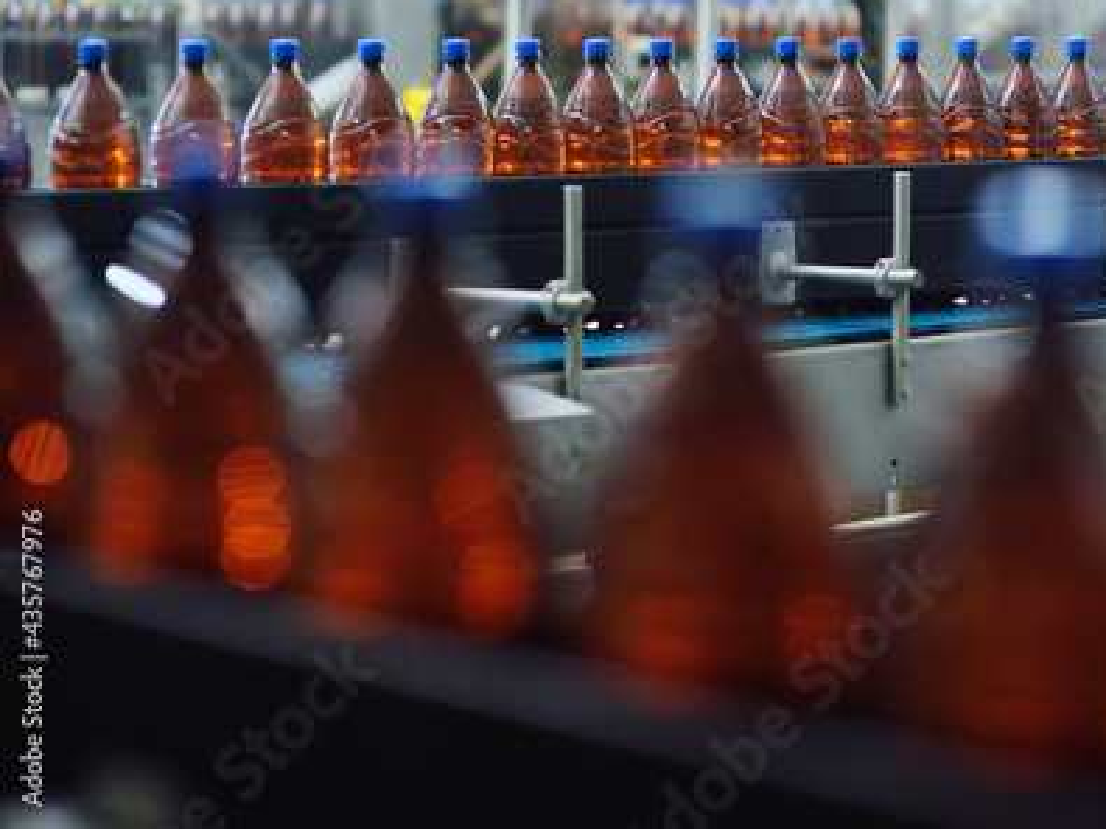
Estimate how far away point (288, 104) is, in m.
2.518
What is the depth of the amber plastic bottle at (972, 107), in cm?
307.0
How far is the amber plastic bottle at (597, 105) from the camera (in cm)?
277.1
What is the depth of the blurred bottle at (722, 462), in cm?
80.9
